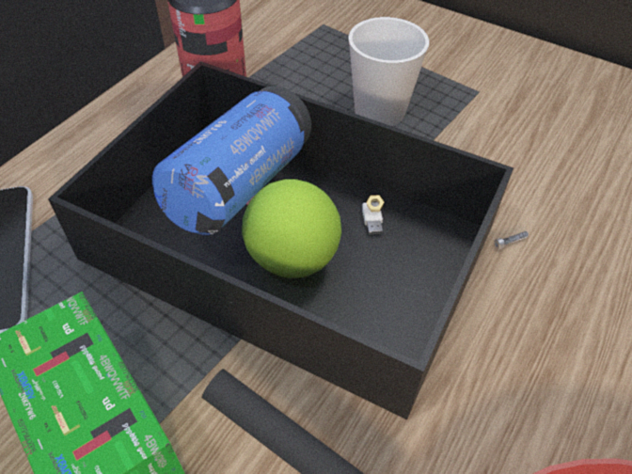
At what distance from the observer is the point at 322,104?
1.710 ft

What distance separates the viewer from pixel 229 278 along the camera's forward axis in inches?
15.86

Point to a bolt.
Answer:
(509,240)

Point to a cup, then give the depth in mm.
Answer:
[386, 78], 560 mm

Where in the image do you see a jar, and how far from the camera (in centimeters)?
[231,160], 43.0 centimeters

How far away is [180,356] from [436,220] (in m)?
0.250

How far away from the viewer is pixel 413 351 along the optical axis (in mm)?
451

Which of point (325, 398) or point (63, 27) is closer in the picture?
point (325, 398)

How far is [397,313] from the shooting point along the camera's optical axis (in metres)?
0.472

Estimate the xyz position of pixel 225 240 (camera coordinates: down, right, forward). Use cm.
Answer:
(0.3, -7.8, 51.6)

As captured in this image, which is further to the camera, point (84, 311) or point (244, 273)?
point (244, 273)

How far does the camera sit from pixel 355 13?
757 millimetres

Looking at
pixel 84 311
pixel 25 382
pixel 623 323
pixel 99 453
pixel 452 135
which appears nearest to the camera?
pixel 99 453

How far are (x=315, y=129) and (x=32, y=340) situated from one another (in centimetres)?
29.6

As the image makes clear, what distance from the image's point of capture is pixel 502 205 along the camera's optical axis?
0.552 metres

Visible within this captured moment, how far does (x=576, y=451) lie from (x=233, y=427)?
236mm

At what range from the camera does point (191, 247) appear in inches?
20.09

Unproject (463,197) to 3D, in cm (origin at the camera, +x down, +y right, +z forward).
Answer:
(-3.5, 12.7, 51.6)

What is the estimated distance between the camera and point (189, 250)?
0.508 meters

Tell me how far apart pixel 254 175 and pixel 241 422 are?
182 millimetres
